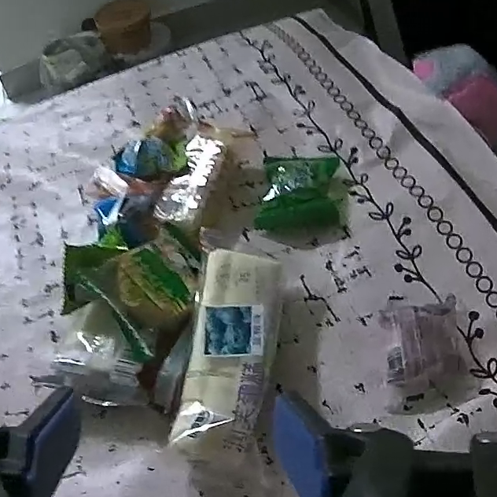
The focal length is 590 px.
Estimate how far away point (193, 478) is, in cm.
29.5
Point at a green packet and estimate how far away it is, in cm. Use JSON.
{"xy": [300, 194], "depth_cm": 36.8}
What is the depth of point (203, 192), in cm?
38.1
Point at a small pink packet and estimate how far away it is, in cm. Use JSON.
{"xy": [425, 344], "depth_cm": 28.7}
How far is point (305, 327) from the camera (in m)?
0.330
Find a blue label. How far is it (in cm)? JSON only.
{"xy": [229, 347], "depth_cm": 30.5}
